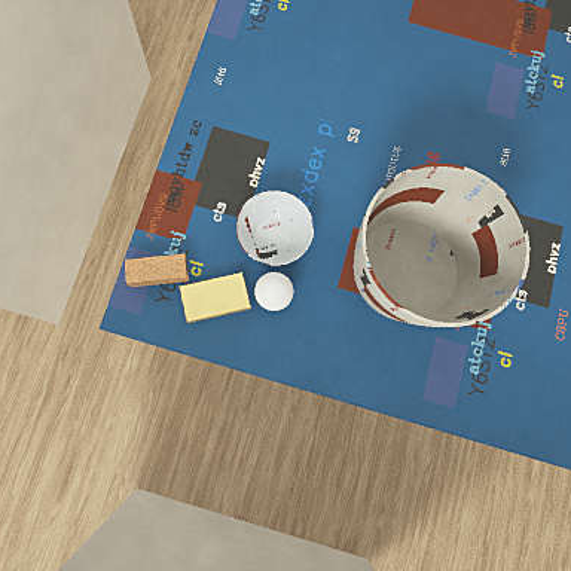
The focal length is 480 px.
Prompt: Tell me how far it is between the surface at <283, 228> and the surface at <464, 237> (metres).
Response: 0.20 meters

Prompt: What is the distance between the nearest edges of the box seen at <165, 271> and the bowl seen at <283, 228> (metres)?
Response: 0.06 meters

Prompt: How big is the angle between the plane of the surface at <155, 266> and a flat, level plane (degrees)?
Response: 0 degrees

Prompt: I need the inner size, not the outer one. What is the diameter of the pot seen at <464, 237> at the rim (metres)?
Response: 0.15 meters

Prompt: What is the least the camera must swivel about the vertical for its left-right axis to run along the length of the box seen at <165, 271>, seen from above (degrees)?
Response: 7 degrees

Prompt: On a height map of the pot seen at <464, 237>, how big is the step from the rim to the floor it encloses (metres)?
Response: 0.11 meters

